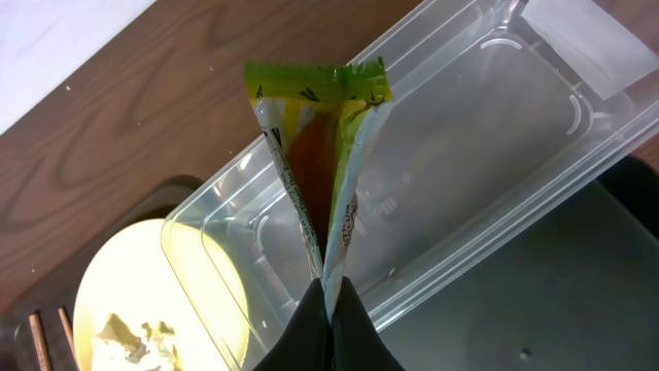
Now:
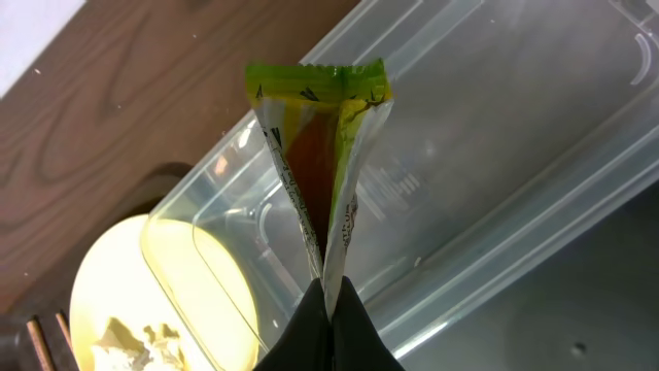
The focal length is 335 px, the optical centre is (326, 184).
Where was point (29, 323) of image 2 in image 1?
[31, 316]
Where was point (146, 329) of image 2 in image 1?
[144, 325]
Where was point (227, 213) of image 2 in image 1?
[228, 222]
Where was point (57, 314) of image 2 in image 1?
[59, 309]
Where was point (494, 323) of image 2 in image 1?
[456, 328]
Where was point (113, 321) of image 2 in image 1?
[113, 317]
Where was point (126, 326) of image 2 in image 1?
[124, 322]
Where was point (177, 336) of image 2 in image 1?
[173, 333]
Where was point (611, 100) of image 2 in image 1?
[552, 145]
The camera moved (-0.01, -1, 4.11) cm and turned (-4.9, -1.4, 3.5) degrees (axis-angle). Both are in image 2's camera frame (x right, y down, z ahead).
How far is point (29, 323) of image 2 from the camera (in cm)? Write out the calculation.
Same point in image 1: (31, 316)
Lens distortion: small
Corrected for the turn = (31, 316) rotated by (4.9, 1.4, -3.5) degrees = (61, 298)
Parallax in x = 61 - 29 = 32 px
Pixels from centre = 61 - 326 = -265 px
Depth = (focal length · move right - pixels from centre · move ahead) / parallax = (335 · (-0.01) - (-265) · 4.11) / 32 = (-3.35 - (-1089.15)) / 32 = 1085.8 / 32 = 33.9 cm
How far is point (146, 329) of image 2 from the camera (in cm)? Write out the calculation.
Same point in image 1: (144, 325)
Lens distortion: small
Corrected for the turn = (144, 325) rotated by (4.9, 1.4, -3.5) degrees = (168, 301)
Parallax in y = 301 - 329 = -28 px
Pixels from centre = 301 - 184 = 117 px
Depth = (focal length · move down - pixels from centre · move ahead) / parallax = (335 · (-1) - 117 · 4.11) / (-28) = (-335 - 480.87) / (-28) = -815.87 / (-28) = 29.1 cm
